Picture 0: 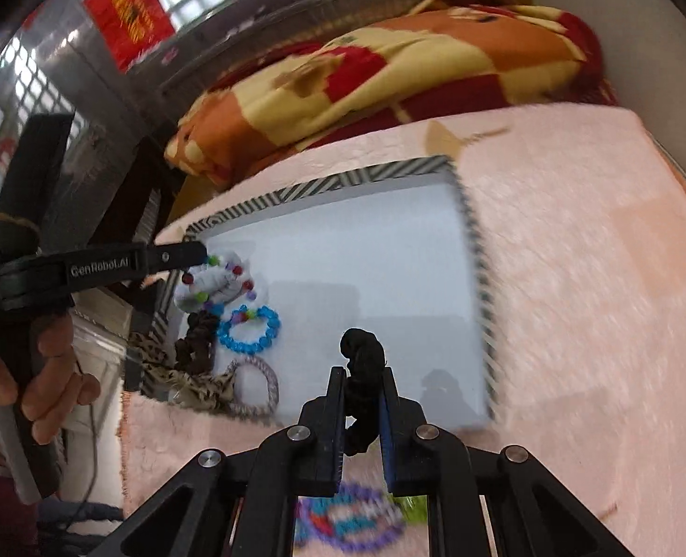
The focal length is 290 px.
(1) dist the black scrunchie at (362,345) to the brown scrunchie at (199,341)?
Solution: Estimated: 20.7 cm.
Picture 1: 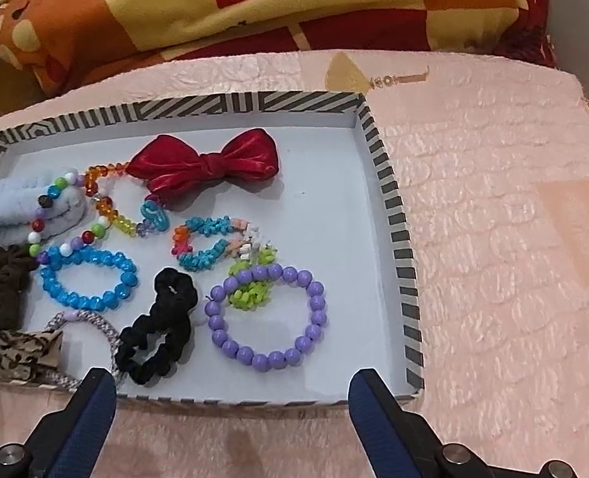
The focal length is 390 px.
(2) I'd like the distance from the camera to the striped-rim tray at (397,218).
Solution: It's roughly 23.0 cm from the lens.
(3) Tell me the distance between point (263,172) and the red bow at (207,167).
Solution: Straight line: 3.9 cm.
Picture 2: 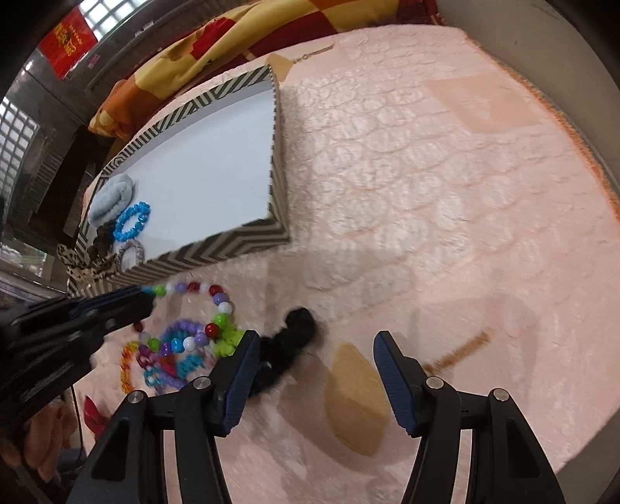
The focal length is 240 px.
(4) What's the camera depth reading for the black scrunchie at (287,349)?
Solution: Its depth is about 13.3 cm.
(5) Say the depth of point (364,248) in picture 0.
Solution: Point (364,248) in picture 0 sits about 25.9 cm away.
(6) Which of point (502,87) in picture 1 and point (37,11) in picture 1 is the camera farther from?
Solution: Point (502,87) in picture 1, it's more distant.
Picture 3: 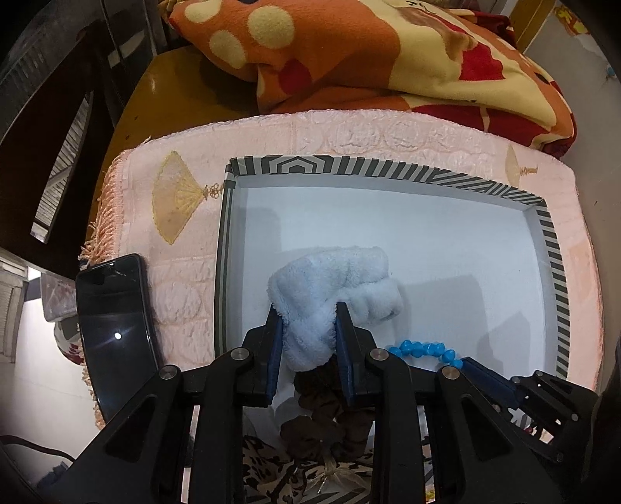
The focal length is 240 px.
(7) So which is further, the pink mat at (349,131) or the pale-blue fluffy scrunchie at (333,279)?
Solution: The more distant is the pink mat.
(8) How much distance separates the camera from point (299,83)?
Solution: It's 15.3 cm away.
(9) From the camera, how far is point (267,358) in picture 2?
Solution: The camera is 13.2 cm from point (267,358) in picture 2.
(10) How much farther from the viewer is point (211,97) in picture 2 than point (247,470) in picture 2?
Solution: Roughly 9.7 cm farther from the camera.
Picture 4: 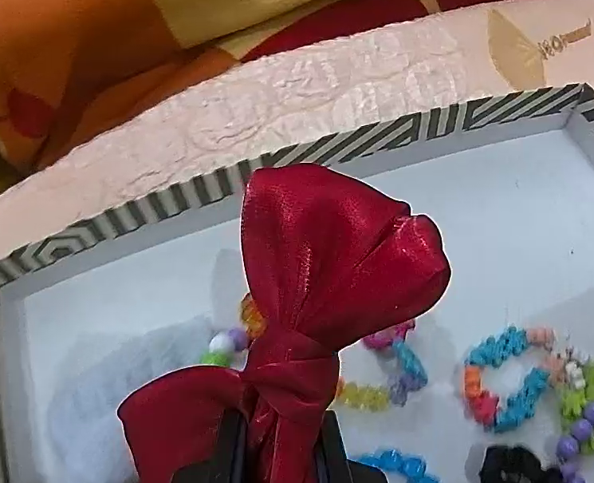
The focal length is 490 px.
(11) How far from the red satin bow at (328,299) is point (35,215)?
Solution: roughly 19.2 cm
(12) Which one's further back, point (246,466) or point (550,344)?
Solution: Point (550,344) lies farther out.
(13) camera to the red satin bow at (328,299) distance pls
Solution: Approximately 9.8 cm.
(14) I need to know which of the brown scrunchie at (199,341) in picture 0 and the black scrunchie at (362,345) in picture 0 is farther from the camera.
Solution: The brown scrunchie, it's more distant.
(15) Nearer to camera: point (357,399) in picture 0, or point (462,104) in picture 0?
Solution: I'd say point (357,399) in picture 0.
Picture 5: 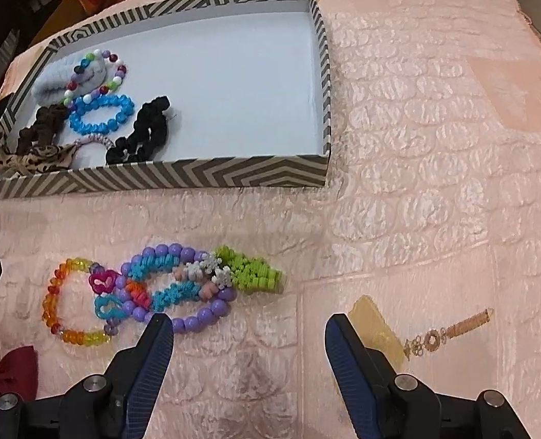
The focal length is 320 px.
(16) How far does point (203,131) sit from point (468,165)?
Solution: Looks like 20.3 cm.
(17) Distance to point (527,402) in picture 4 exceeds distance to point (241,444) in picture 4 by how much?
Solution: by 7.9 cm
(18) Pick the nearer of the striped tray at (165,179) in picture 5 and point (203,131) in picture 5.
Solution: The striped tray at (165,179) in picture 5 is closest.
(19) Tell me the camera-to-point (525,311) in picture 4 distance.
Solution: Somewhere near 20.1 cm.
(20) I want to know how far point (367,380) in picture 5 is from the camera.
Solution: Around 7.7 cm.
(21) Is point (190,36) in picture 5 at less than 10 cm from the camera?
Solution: No
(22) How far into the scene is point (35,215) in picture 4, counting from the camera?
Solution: 22.7 cm, roughly.
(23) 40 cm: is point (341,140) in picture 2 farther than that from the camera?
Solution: No
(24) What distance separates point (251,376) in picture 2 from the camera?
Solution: About 9.7 cm.
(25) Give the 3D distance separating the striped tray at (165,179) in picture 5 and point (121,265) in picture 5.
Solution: I'd say 6.5 cm.
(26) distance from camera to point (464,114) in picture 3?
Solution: Somewhere near 19.9 cm.
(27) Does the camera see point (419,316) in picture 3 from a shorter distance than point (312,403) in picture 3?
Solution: No
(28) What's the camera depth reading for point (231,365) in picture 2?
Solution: Somewhere near 8.8 cm.
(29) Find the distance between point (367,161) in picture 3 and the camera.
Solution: It's 14.5 cm away.
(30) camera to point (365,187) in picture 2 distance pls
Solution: It's 15.8 cm away.
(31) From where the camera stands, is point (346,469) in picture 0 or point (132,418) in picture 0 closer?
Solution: Point (346,469) in picture 0, by the look of it.
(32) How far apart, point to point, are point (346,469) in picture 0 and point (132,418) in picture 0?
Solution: My estimate is 30.3 cm.
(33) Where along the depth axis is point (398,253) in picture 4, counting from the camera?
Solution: 9.6 cm.
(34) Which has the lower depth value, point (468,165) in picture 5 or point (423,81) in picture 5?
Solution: It's point (468,165) in picture 5.
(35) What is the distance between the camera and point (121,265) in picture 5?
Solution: Looks like 19.4 cm.
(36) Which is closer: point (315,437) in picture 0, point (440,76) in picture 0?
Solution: point (315,437) in picture 0
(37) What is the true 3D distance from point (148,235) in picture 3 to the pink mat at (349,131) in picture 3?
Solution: I'd say 17.2 cm.
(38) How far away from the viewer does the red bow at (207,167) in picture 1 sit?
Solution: It's roughly 26.2 cm from the lens.
